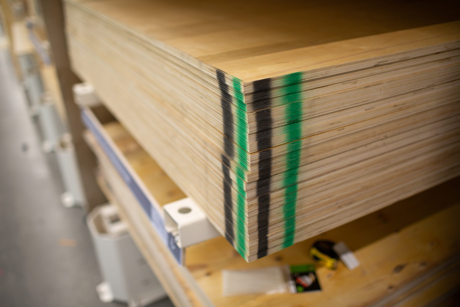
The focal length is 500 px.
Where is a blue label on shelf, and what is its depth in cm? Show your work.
Location: (135, 189)
Edge pixels: (81, 111), (181, 264)
Span in the image = sqrt((181 - 81)^2 + (264 - 111)^2) = 183 px
Real span ≈ 44.8 cm
Depth = focal length * real span / span in the image = 500 * 44.8 / 183 = 122.4 cm
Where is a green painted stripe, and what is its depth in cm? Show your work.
Location: (244, 164)
Edge pixels: (240, 80), (241, 255)
Span in the image = sqrt((241 - 240)^2 + (255 - 80)^2) = 175 px
Real span ≈ 26.1 cm
Depth = focal length * real span / span in the image = 500 * 26.1 / 175 = 74.6 cm
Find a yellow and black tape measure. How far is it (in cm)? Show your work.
Location: (324, 254)
Edge pixels: (314, 242), (337, 268)
Span in the image = sqrt((337 - 314)^2 + (268 - 242)^2) = 35 px
Real span ≈ 7.7 cm
Depth = focal length * real span / span in the image = 500 * 7.7 / 35 = 110.0 cm
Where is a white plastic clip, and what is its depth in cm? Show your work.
Location: (187, 223)
Edge pixels: (164, 205), (208, 239)
Span in the image = sqrt((208 - 164)^2 + (239 - 205)^2) = 56 px
Real span ≈ 10.5 cm
Depth = focal length * real span / span in the image = 500 * 10.5 / 56 = 93.8 cm
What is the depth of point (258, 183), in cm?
75.5
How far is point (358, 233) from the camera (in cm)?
120.6
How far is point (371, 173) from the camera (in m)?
0.875
